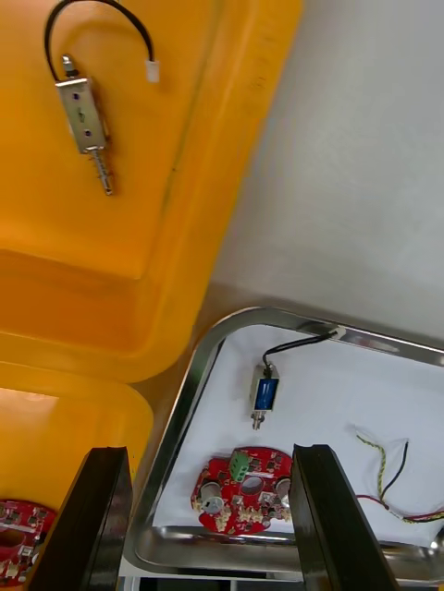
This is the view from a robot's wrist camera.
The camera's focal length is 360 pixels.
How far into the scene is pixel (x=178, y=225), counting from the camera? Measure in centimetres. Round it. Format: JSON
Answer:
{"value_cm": 15}
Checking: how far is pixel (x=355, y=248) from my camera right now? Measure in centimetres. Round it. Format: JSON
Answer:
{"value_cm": 22}
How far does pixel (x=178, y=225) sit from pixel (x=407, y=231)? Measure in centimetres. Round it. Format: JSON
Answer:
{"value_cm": 15}
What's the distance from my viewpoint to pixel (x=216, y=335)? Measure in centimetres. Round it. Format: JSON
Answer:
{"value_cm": 20}
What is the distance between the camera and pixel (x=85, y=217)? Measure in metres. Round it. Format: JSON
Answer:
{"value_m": 0.19}
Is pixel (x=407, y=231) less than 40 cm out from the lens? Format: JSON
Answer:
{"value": true}
